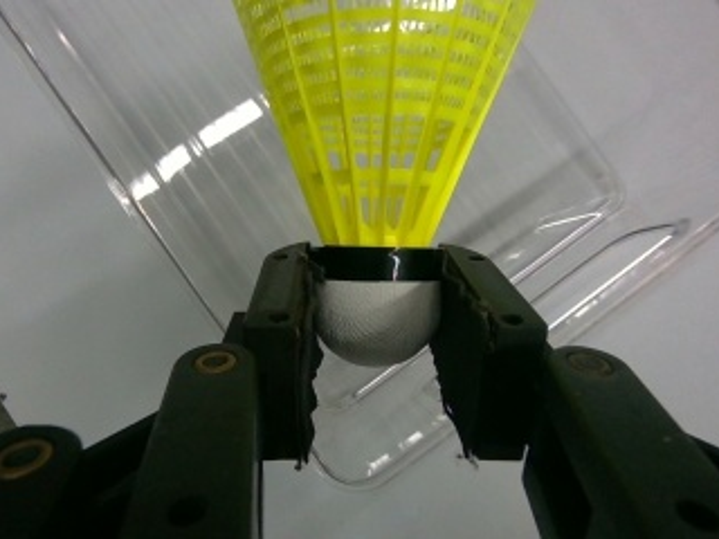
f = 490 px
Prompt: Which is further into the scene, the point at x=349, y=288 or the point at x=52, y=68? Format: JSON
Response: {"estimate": "point at x=52, y=68"}

